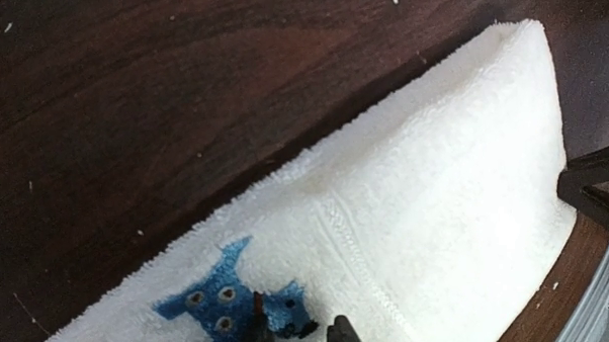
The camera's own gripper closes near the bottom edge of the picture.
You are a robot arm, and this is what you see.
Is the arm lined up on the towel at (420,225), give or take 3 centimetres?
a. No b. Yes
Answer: a. No
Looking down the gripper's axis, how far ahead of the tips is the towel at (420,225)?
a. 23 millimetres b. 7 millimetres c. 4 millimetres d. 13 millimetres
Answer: a. 23 millimetres
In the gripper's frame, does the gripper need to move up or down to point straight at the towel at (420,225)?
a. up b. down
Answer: a. up
